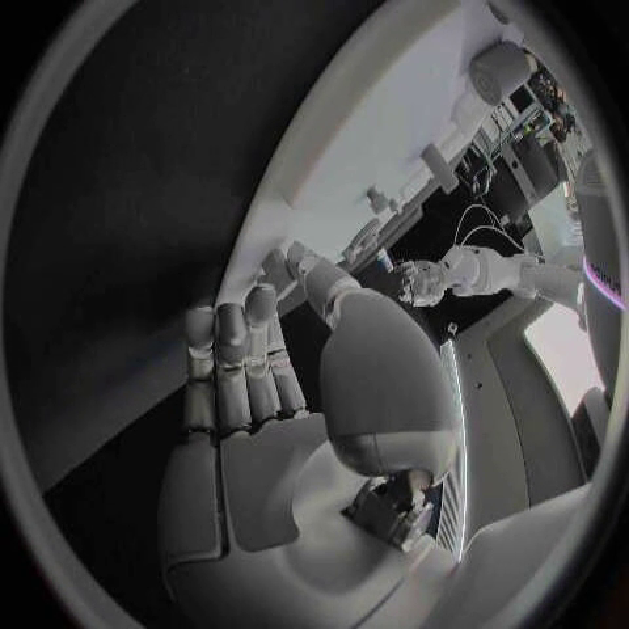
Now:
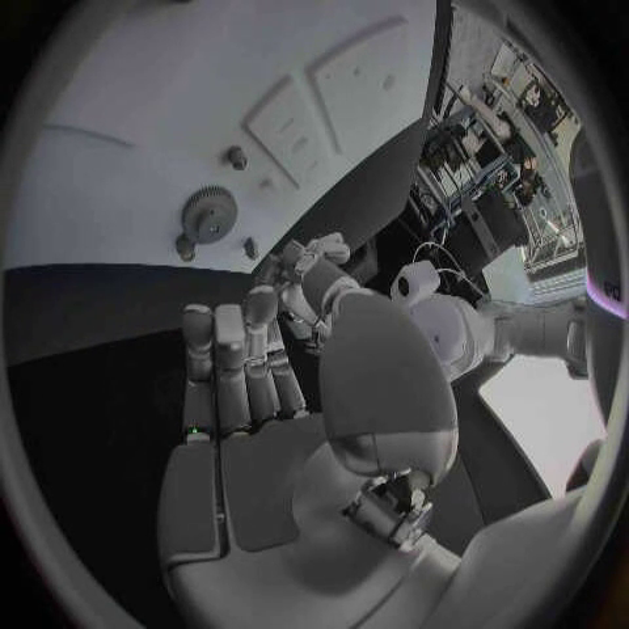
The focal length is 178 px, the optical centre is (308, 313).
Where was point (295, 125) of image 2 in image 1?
[416, 179]
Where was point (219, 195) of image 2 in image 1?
[375, 224]
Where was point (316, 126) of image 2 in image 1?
[423, 174]
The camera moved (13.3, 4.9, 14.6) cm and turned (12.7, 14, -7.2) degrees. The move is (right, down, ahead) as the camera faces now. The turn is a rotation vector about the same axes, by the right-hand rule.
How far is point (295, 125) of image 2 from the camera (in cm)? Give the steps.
Same point in image 1: (416, 179)
Lens distortion: too large to triangulate
Estimated depth ≈ 13.0 cm
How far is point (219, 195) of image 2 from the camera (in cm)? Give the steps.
Same point in image 1: (375, 224)
Lens distortion: too large to triangulate
Estimated depth ≈ 14.5 cm
